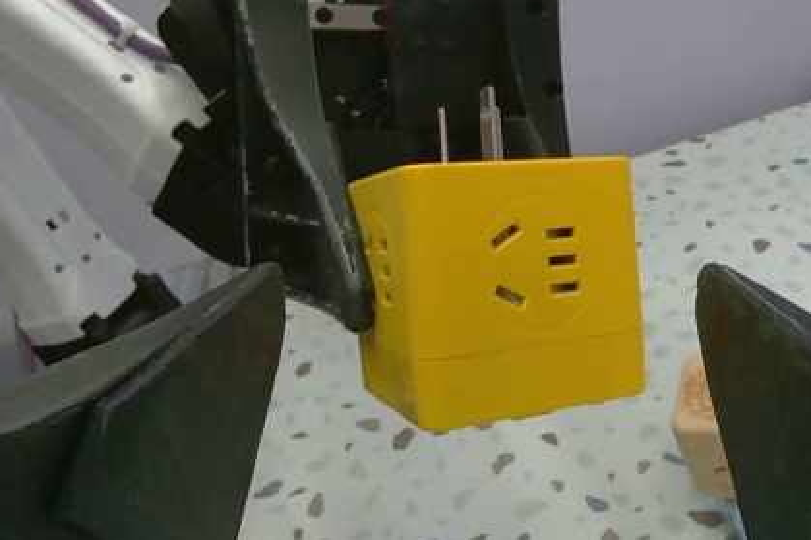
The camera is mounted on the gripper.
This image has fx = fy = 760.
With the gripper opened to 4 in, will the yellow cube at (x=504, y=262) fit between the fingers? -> Yes
